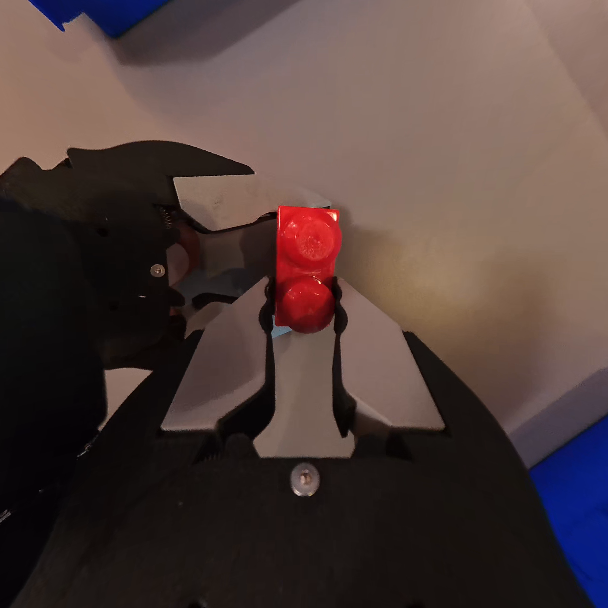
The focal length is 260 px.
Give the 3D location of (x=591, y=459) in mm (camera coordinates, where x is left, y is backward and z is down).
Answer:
(-233, -207, 127)

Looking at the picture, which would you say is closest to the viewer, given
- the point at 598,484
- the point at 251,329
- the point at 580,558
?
the point at 251,329

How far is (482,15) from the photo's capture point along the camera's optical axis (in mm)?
178

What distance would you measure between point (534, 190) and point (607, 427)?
20.9cm

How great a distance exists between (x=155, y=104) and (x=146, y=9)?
55mm

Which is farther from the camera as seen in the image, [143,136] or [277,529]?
[143,136]

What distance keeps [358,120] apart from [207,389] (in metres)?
0.211

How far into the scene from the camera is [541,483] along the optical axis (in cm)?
21.8

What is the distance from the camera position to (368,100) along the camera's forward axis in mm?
188

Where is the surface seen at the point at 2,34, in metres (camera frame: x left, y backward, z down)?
(0.217, -0.184, -0.194)

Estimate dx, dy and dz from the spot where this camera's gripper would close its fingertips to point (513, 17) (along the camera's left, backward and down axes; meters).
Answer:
(-0.146, -0.025, -0.185)

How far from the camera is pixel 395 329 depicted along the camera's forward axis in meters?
0.095

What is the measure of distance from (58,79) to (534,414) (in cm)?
46.9

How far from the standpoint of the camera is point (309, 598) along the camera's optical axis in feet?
0.121

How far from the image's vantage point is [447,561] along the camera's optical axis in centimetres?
4.0

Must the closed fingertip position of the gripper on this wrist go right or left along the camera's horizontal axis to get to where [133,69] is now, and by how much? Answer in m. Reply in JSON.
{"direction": "left", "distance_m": 0.124}

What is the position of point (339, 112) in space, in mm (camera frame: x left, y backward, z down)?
(-26, -190, -143)

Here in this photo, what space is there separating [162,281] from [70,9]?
0.187m

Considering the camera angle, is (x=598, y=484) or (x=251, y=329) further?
(x=598, y=484)

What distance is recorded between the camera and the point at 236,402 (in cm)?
6.8

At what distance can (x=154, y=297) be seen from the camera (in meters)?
0.114

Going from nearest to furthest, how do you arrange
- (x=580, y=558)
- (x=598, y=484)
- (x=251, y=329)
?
1. (x=251, y=329)
2. (x=580, y=558)
3. (x=598, y=484)

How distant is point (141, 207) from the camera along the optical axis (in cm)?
10.4

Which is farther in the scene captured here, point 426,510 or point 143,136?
point 143,136

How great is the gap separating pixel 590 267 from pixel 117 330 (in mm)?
327

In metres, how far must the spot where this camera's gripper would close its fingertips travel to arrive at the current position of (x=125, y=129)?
0.183

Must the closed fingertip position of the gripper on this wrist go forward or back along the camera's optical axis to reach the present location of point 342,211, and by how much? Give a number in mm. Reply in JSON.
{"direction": "forward", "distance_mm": 49}
